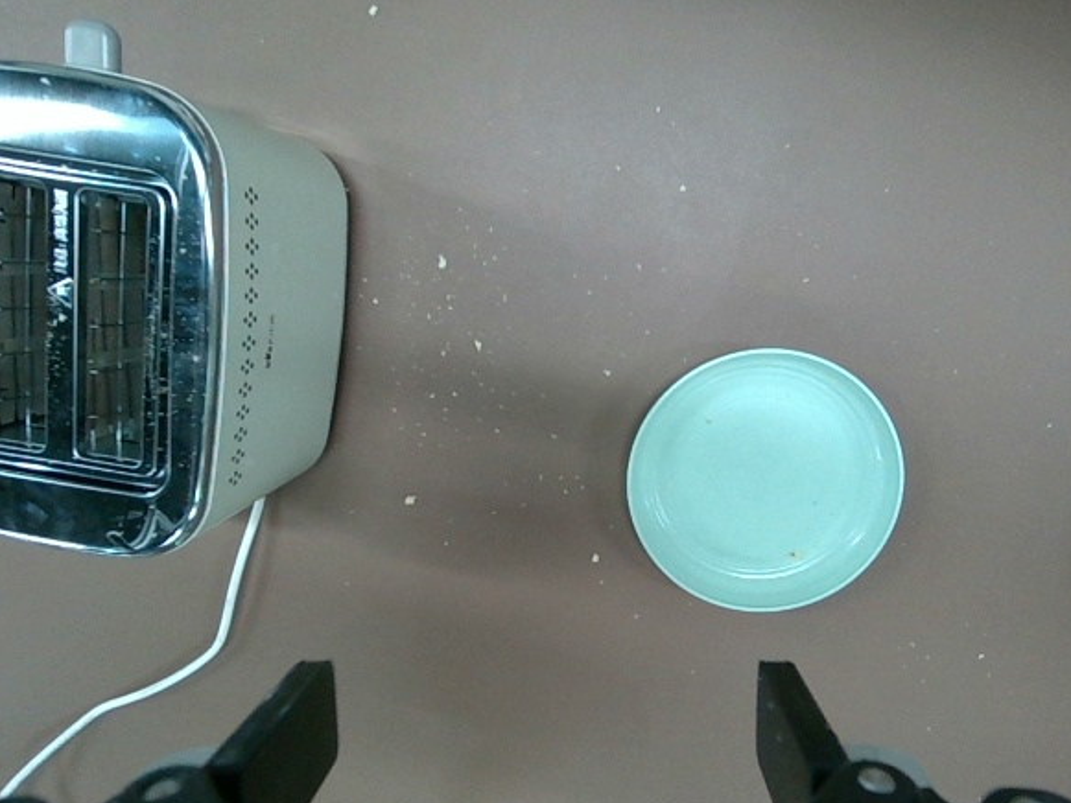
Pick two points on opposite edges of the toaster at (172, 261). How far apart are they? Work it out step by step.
Actual size ≈ 23.2 cm
Opposite edges: (172, 91), (172, 547)
Size in the image = 547 - 91 = 456 px
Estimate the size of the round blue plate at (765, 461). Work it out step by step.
Actual size ≈ 20.1 cm
Opposite edges: (627, 480), (904, 480)
Size in the image = 904 - 627 = 277 px
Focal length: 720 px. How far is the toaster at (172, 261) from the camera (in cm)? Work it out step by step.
Depth = focal length × actual size / size in the image = 720 × 23.2 / 456 = 36.6 cm
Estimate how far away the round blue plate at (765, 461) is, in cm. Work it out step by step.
Depth = focal length × actual size / size in the image = 720 × 20.1 / 277 = 52.2 cm
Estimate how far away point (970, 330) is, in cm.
51.2
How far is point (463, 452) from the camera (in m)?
0.549
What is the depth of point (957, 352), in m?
0.516
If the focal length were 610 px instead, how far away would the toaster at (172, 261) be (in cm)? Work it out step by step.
Depth = focal length × actual size / size in the image = 610 × 23.2 / 456 = 31.0 cm
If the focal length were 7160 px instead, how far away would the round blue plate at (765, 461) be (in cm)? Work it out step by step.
Depth = focal length × actual size / size in the image = 7160 × 20.1 / 277 = 519.6 cm
